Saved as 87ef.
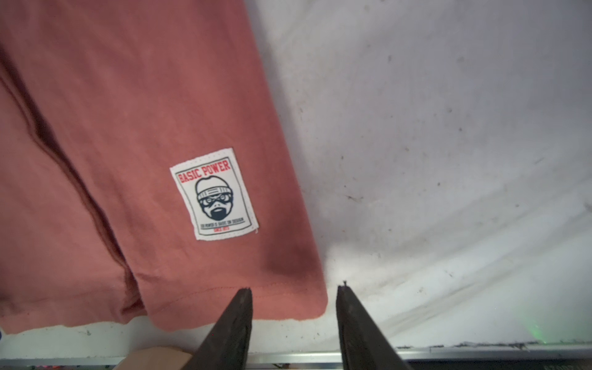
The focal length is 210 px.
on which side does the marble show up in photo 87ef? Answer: right
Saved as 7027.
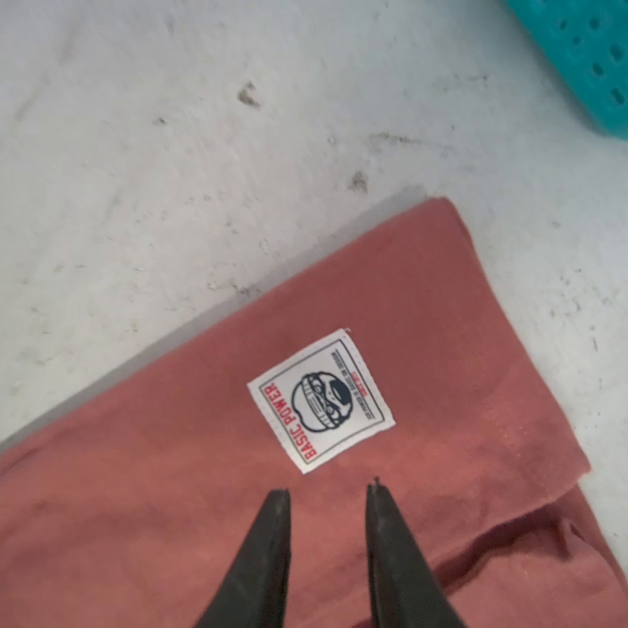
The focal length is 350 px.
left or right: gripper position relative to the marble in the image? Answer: right
